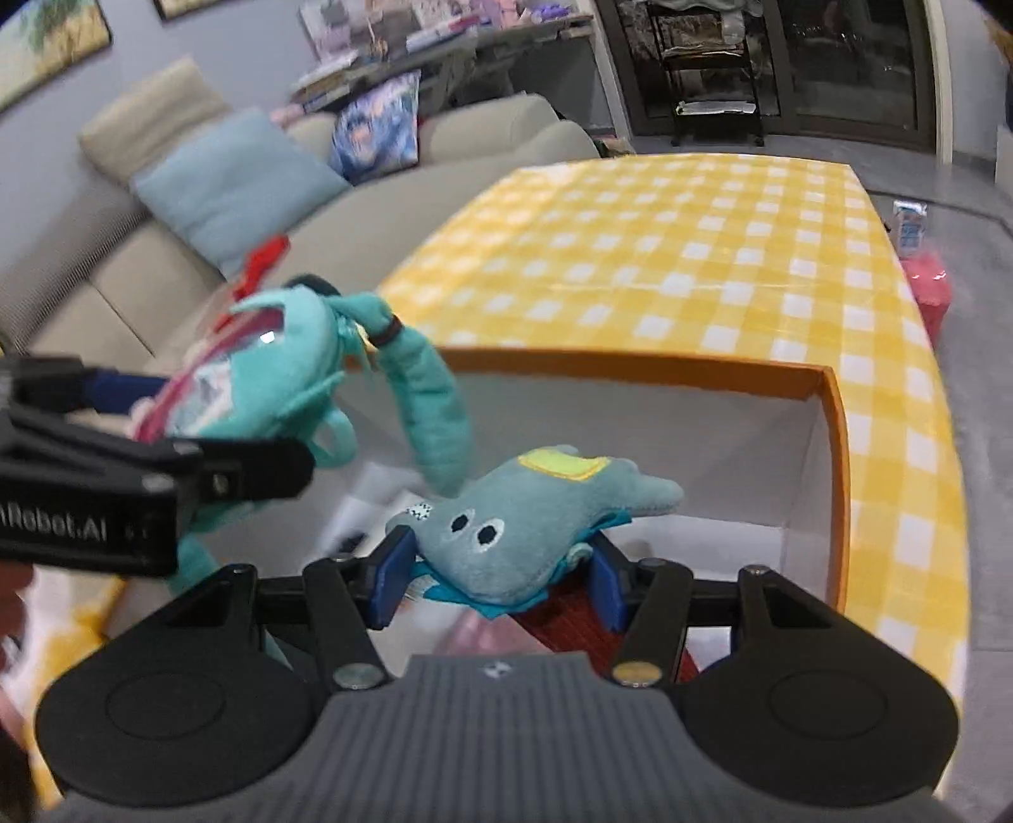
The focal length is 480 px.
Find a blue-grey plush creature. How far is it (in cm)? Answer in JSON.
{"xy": [507, 532], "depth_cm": 12.2}
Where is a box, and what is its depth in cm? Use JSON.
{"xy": [830, 456], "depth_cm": 13.0}
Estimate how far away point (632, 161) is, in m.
0.646
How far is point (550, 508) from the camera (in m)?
0.126
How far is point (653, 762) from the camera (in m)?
0.037
